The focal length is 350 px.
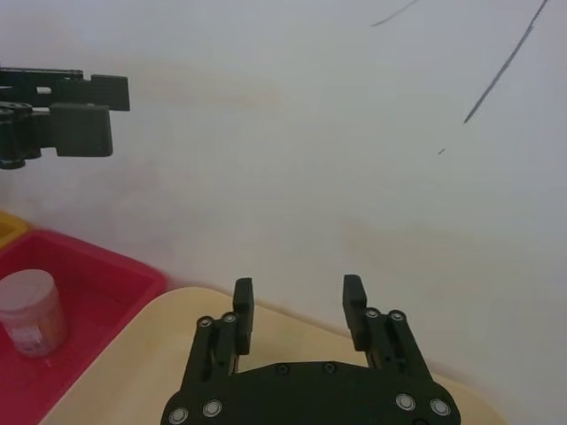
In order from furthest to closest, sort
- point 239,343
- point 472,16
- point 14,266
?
point 14,266 > point 472,16 > point 239,343

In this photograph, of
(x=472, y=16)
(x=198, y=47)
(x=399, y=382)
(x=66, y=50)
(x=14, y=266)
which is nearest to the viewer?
(x=399, y=382)

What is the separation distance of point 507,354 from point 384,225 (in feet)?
0.514

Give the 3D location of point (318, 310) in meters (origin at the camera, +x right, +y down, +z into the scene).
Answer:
(0.033, 0.097, 0.345)

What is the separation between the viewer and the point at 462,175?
235 millimetres

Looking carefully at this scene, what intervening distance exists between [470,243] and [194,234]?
0.246 metres

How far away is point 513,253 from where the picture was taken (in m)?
0.249

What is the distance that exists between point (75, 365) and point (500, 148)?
419 mm

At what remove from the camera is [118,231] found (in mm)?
379

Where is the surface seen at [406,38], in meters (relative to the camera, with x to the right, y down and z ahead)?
(0.072, -0.103, 0.204)

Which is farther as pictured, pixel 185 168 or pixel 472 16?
pixel 185 168

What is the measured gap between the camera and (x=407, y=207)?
10.23 inches

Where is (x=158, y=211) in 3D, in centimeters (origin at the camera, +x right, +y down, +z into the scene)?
(-12.6, -0.1, 34.6)

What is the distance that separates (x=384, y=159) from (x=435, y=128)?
0.127ft

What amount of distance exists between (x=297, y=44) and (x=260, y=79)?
3.6 centimetres

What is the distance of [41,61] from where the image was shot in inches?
11.62

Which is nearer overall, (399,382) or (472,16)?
(399,382)

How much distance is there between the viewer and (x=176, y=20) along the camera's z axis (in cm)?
24.5

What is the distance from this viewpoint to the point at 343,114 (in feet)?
0.790

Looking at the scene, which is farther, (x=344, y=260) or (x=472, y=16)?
(x=344, y=260)

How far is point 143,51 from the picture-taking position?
265mm

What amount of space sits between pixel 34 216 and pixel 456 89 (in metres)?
0.451

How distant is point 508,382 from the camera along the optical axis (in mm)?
305
